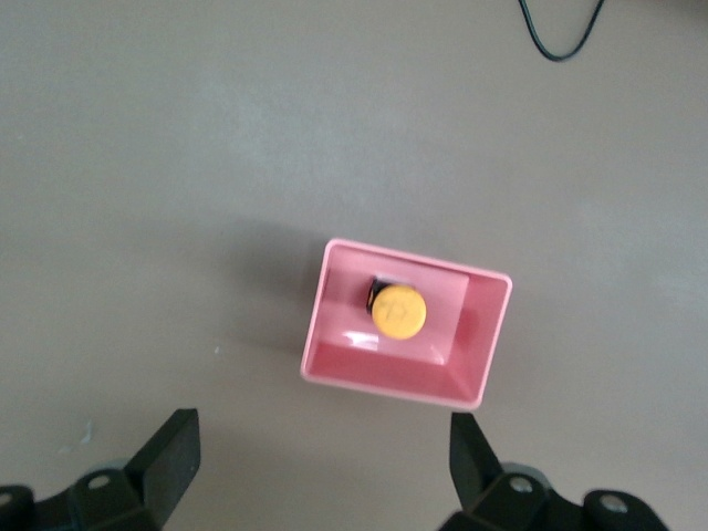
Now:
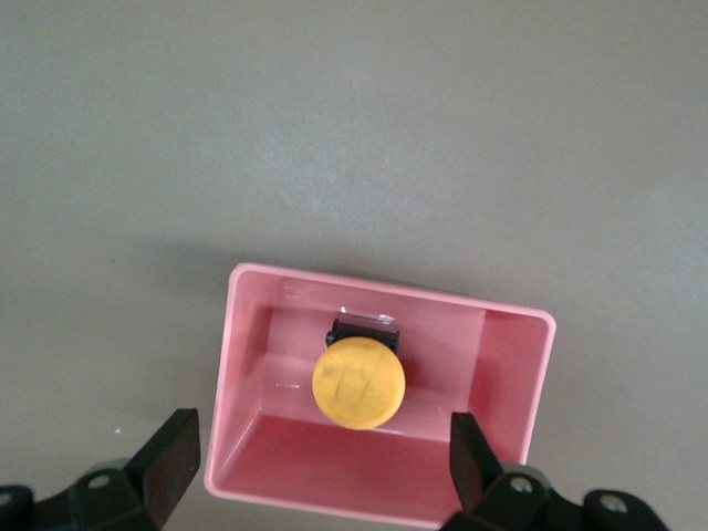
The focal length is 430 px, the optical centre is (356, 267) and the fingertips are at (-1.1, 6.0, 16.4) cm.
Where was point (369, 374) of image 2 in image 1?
[406, 306]
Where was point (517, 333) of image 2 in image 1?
[488, 291]
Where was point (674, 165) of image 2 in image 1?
[594, 190]
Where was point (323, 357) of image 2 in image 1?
[379, 296]
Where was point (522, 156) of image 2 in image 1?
[498, 178]
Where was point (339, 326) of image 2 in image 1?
[378, 282]
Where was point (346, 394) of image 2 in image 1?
[393, 317]
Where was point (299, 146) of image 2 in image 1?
[354, 163]
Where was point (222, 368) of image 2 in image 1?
[317, 300]
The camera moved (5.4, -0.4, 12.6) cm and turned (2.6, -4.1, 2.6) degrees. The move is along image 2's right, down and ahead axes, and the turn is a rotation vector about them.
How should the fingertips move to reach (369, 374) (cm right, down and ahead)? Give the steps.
Match in image 1: (406, 306)
Lens distortion: small
Without the rotation = (406, 306) rotated by (-2.6, 4.1, -2.6) degrees = (440, 323)
Disparity in x = 440 - 369 = 71 px
Pixels from centre = 440 - 356 = 84 px
Depth = (focal length · move right - pixels from centre · move ahead) / disparity = (430 · 5.4 - 84 · 12.6) / 71 = (2322 - 1058.4) / 71 = 1263.6 / 71 = 17.8 cm
Right of the camera = (x - centre x) · depth / focal length = (369 - 356) · 17.8 / 430 = 0.5 cm
Down from the camera = (y - centre y) · depth / focal length = (374 - 267) · 17.8 / 430 = 4.4 cm
From the fingertips = (right, down, depth) - fingertips = (0.5, 4.4, 17.8) - (-1.1, 6.0, 16.4) = (1.6, -1.6, 1.4) cm
Is that point where the fingertips would close? maybe
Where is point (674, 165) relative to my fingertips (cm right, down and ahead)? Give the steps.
Match in image 1: (594, 190)
Lens distortion: small
Without the rotation = (594, 190) rotated by (-2.6, 4.1, -2.6) degrees = (630, 195)
Disparity in x = 630 - 674 = -44 px
Pixels from centre = 630 - 356 = 274 px
Depth = (focal length · move right - pixels from centre · move ahead) / disparity = (430 · 5.4 - 274 · 12.6) / (-44) = (2322 - 3452.4) / (-44) = -1130.4 / (-44) = 25.7 cm
Right of the camera ≈ 19.2 cm
Down from the camera ≈ -6.2 cm
From the fingertips = (right, down, depth) - fingertips = (19.2, -6.2, 25.7) - (-1.1, 6.0, 16.4) = (20.3, -12.2, 9.3) cm
Is that point where the fingertips would close? no
